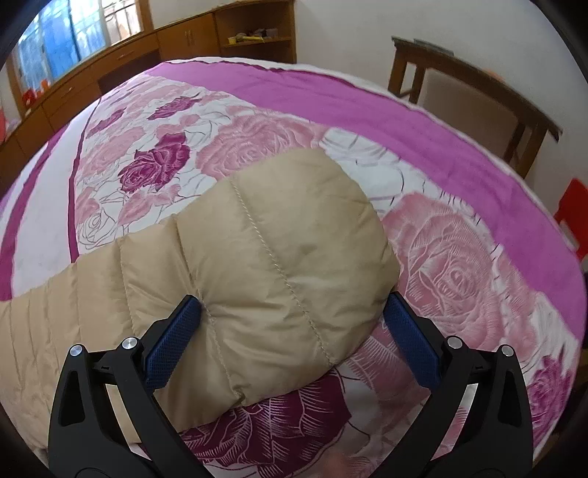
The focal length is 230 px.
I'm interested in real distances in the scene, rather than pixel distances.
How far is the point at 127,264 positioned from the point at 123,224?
73 mm

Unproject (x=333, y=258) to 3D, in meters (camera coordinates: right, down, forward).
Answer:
(0.018, 0.010, 0.094)

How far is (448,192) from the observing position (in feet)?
0.470

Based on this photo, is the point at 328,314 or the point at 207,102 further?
the point at 207,102

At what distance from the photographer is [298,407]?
8.3 centimetres

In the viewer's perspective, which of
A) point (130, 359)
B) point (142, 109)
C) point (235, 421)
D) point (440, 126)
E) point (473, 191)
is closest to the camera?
point (130, 359)

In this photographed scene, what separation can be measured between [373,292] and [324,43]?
1633 millimetres

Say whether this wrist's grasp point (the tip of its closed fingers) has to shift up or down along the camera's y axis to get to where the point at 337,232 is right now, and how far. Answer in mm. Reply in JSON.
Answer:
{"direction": "up", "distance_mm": 37}

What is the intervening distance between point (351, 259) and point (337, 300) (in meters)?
0.019

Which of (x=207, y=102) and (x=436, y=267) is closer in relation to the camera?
(x=436, y=267)

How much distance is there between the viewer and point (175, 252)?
0.114 m

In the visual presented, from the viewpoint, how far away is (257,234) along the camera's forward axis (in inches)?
3.99

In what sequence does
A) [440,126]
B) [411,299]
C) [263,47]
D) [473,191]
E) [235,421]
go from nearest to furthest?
1. [235,421]
2. [411,299]
3. [473,191]
4. [440,126]
5. [263,47]

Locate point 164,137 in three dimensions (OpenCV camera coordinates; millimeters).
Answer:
(-157, -120, 228)

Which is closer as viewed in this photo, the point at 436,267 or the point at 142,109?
the point at 436,267

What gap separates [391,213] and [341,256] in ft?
0.204

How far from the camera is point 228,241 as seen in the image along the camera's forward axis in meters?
0.103

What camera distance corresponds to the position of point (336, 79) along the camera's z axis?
0.905ft

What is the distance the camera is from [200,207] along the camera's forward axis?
4.64 inches

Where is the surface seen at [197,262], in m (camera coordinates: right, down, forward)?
(-0.048, 0.015, 0.107)

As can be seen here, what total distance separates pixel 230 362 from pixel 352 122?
0.733ft

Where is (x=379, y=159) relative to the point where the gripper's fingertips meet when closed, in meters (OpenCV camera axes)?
(0.070, -0.096, 0.034)

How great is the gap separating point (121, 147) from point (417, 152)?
371 millimetres

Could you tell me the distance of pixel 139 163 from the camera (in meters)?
0.206

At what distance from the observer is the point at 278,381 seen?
0.268ft

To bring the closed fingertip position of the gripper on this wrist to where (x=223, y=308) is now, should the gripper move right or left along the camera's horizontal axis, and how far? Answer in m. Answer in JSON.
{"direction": "left", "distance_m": 0.032}

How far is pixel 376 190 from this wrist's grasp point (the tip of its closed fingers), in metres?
0.089
